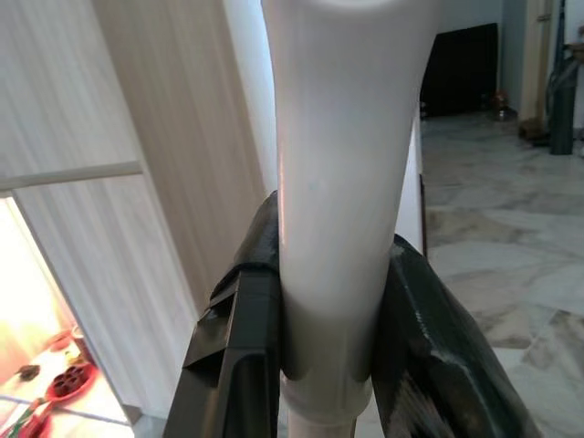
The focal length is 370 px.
Guess how far the point at column 324, row 297 is from the lens. (Unit: mm)
Roughly 65 mm.
Is the separation between the point at column 67, row 140 and the camera under 1700 mm? True or false?
True.
Is the point at column 192, row 197 or the point at column 118, row 380 the nearer one?
The point at column 192, row 197.
Tell me the distance from the viewpoint to the point at column 255, row 45. (Unit: mm)
Roughly 963 mm.
How long would a straight line from the point at column 102, row 311 to the point at column 192, row 197 be in mm?
Roughly 386 mm.
What's the camera depth reading for the point at column 102, row 311 in mm?
Roughly 901 mm.
Quick sanity check: the point at column 151, row 401 more than 800 mm out from the camera? True or false?
True.
